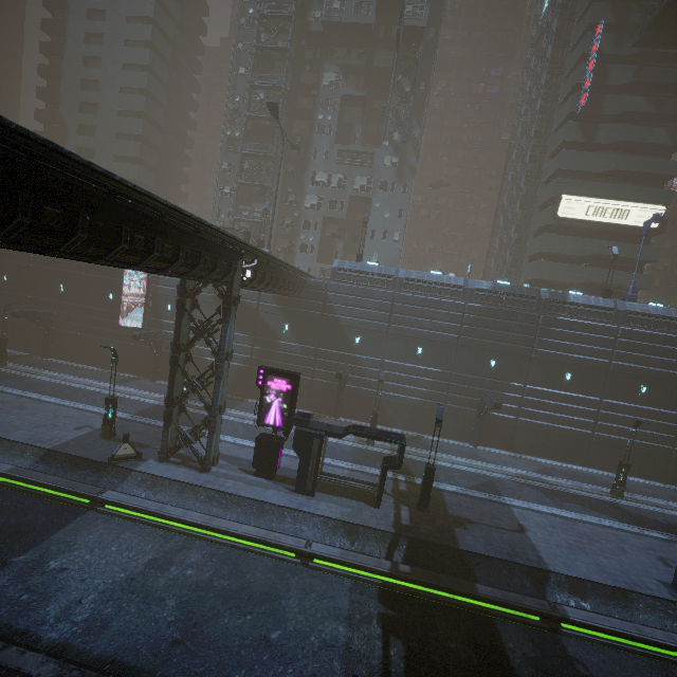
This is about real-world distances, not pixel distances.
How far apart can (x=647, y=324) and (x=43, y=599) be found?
39.6m

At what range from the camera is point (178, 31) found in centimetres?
5147

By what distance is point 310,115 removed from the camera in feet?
141

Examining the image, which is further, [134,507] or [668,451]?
[668,451]

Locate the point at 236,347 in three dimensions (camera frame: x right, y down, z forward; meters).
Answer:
(-9.54, 0.84, 31.64)

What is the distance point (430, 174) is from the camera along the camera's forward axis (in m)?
67.9

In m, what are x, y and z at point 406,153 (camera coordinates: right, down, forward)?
(8.43, -22.80, 41.81)

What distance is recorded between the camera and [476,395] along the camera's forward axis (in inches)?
1140

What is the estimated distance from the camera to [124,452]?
18.2 m

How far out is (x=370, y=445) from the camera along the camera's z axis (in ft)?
83.9

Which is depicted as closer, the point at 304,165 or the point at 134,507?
the point at 134,507

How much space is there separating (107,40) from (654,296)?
8529 cm

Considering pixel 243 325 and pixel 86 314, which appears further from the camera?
pixel 86 314

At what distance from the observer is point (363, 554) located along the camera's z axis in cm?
1455

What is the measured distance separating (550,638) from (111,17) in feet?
244

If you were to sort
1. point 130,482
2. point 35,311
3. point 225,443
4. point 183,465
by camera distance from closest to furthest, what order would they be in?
1. point 130,482
2. point 183,465
3. point 225,443
4. point 35,311

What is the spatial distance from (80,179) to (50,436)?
1822 cm

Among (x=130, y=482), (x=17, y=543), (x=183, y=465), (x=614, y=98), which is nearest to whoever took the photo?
(x=17, y=543)

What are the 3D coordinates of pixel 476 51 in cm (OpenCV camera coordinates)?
(2542, -5289, 6234)

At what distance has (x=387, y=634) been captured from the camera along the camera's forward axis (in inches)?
469

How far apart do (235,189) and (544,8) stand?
4666 centimetres

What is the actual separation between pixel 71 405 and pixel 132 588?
675 inches

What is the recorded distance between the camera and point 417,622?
12562 millimetres
